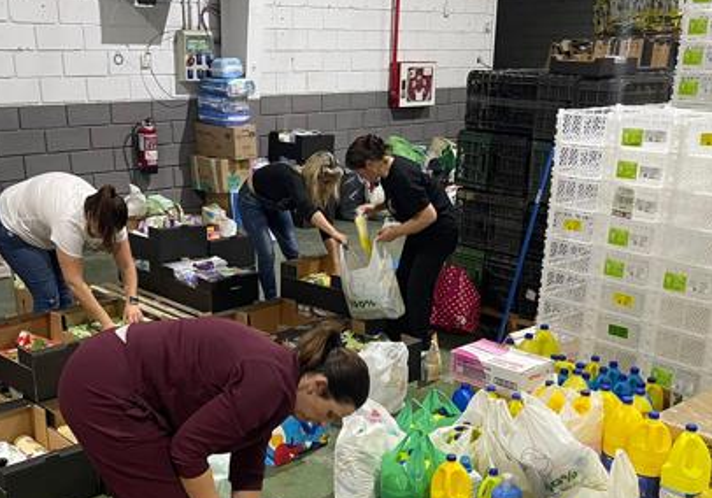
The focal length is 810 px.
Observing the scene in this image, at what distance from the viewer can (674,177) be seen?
11.6 feet

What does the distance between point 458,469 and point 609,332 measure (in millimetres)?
1290

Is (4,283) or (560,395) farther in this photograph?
(4,283)

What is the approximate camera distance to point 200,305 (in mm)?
4822

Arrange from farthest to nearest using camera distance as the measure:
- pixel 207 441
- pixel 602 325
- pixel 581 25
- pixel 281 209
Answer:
1. pixel 581 25
2. pixel 281 209
3. pixel 602 325
4. pixel 207 441

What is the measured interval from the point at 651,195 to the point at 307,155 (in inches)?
184

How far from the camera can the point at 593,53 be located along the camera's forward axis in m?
7.25

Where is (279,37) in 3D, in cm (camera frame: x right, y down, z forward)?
(-75, -206, 801)

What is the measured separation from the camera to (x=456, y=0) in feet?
31.5

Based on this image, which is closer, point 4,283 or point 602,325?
point 602,325

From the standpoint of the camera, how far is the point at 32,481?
2995 millimetres

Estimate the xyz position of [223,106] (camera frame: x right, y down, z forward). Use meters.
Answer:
(-1.21, -1.30, 7.40)

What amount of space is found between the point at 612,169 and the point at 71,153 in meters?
4.75

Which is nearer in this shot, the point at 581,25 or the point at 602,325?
the point at 602,325

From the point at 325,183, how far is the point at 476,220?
124 centimetres

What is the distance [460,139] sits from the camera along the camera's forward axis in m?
5.26

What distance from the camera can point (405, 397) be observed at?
13.9ft

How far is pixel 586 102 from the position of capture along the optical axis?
4728mm

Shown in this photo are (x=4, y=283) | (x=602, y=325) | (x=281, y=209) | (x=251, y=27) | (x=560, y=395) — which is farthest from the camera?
(x=251, y=27)

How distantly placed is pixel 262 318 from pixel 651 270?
2.13 meters

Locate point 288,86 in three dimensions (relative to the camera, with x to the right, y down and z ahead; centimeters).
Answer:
(-69, -162, 821)

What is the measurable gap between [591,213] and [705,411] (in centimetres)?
107

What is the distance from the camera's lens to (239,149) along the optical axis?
24.1ft
